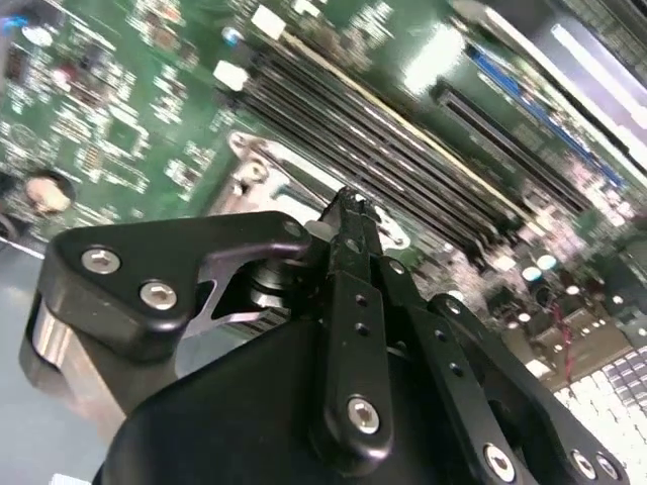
estimated depth of the spot at (493, 377) - 0.097 m.
depth of the spot at (326, 134) - 0.175 m.
the spot at (521, 196) z-depth - 0.190 m.
